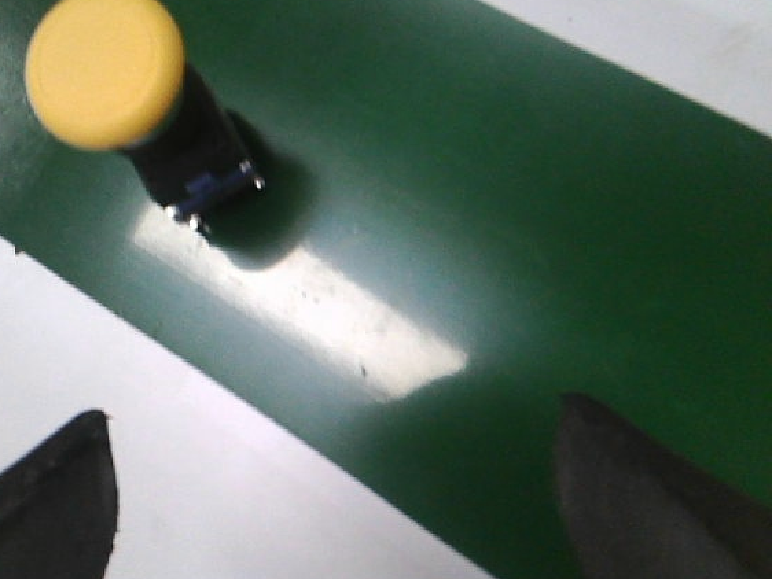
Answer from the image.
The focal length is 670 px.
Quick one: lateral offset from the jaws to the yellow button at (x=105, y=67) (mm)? 48 millimeters to the left
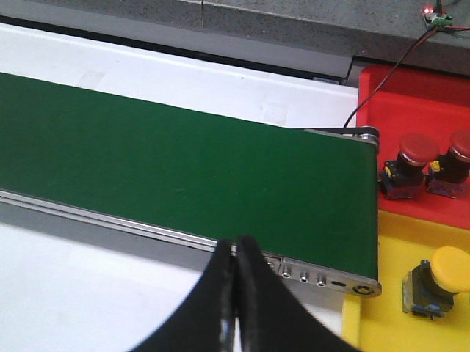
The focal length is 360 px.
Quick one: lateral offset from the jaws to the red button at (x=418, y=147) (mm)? 180 millimeters to the right
